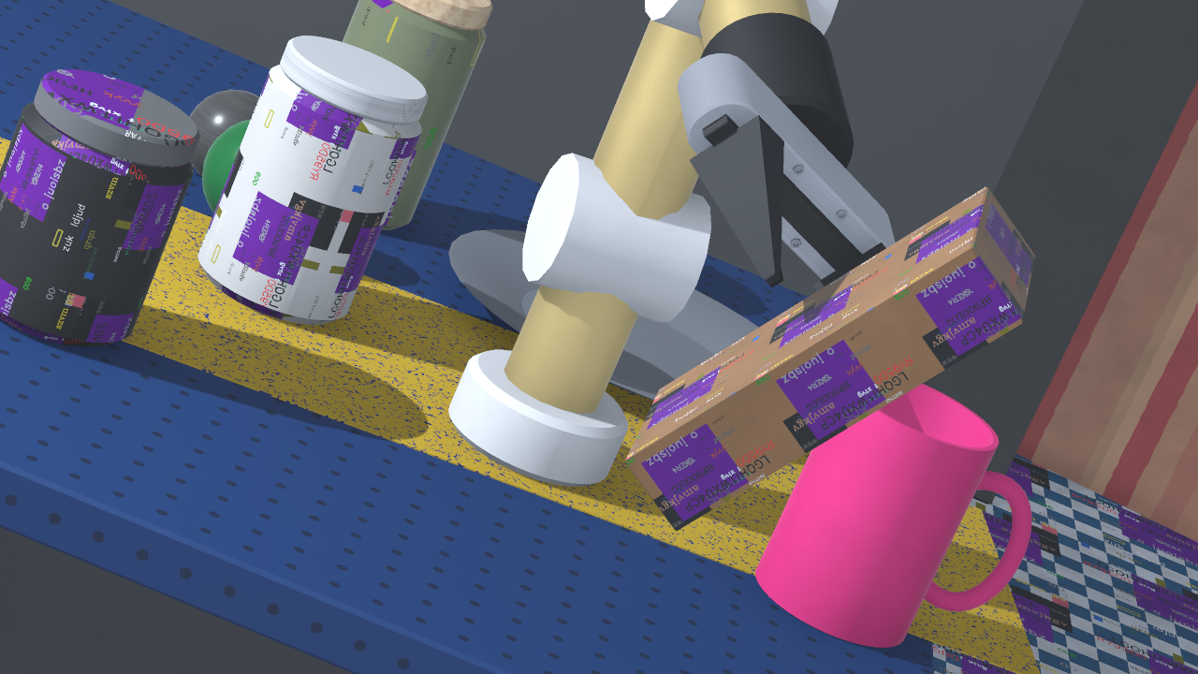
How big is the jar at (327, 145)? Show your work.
Physical span ≈ 15.1 cm
Edges: (261, 312), (365, 50)
Span in the image = sqrt((365 - 261)^2 + (312 - 50)^2) = 282 px
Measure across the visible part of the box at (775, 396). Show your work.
Physical span ≈ 19.0 cm
Edges: (639, 481), (1025, 241)
Span in the image = sqrt((1025 - 639)^2 + (481 - 241)^2) = 455 px
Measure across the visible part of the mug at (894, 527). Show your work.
Physical span ≈ 12.7 cm
Edges: (774, 600), (991, 470)
Span in the image = sqrt((991 - 774)^2 + (600 - 470)^2) = 253 px
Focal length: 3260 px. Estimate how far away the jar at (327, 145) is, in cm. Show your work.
Depth = focal length * physical span / span in the image = 3260 * 15.1 / 282 = 174.6 cm
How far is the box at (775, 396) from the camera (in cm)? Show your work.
Depth = focal length * physical span / span in the image = 3260 * 19.0 / 455 = 136.1 cm
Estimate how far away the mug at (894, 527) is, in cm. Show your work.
Depth = focal length * physical span / span in the image = 3260 * 12.7 / 253 = 163.6 cm
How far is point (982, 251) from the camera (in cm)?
130.9
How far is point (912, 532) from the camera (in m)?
1.613
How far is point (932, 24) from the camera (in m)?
2.175
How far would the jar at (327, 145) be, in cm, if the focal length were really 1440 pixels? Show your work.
Depth = focal length * physical span / span in the image = 1440 * 15.1 / 282 = 77.1 cm
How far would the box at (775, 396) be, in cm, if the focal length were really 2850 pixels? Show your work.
Depth = focal length * physical span / span in the image = 2850 * 19.0 / 455 = 119.0 cm
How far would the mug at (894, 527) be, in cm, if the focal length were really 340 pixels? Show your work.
Depth = focal length * physical span / span in the image = 340 * 12.7 / 253 = 17.1 cm
